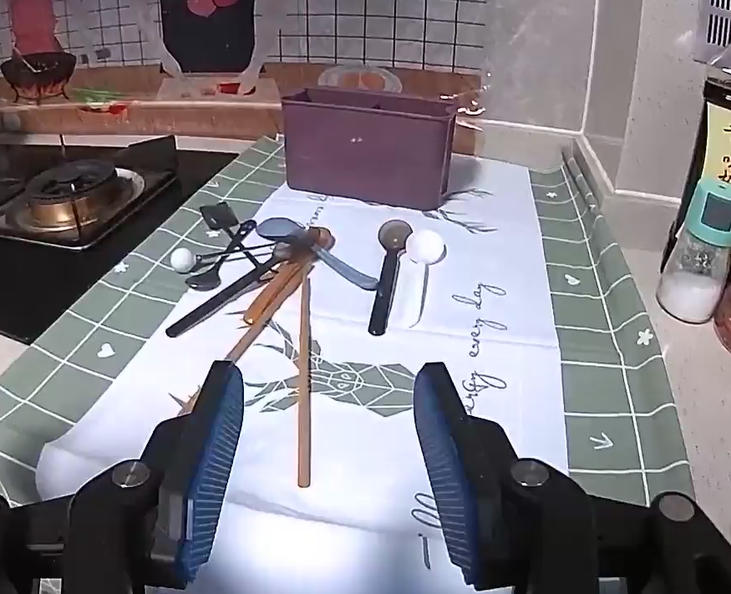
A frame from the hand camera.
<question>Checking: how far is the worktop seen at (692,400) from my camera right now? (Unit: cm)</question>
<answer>31.5 cm</answer>
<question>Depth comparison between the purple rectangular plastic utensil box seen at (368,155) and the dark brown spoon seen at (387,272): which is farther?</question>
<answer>the purple rectangular plastic utensil box</answer>
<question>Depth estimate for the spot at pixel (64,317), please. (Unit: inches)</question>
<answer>14.4 in</answer>
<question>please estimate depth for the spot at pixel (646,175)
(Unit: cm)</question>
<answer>46.1 cm</answer>
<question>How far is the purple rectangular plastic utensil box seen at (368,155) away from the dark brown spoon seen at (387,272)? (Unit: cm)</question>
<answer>15.6 cm</answer>
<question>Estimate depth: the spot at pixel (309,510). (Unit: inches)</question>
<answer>10.0 in</answer>
